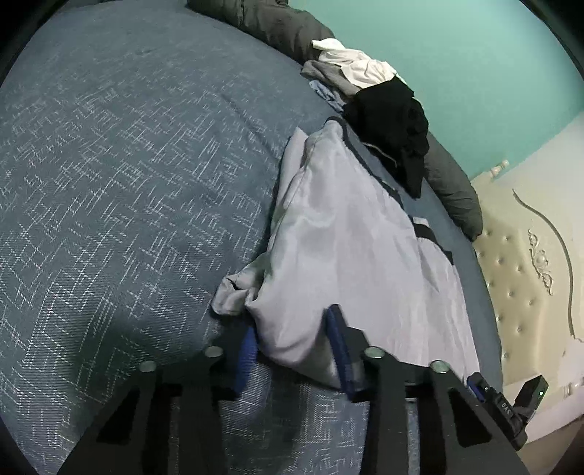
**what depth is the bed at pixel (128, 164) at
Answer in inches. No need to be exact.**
around 4 inches

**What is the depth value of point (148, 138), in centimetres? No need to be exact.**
around 13 centimetres

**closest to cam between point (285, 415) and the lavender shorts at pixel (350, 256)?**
point (285, 415)

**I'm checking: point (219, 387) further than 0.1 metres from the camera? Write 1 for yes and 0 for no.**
0

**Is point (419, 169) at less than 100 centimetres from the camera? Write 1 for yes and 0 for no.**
1

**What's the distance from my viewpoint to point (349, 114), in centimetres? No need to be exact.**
around 47 centimetres

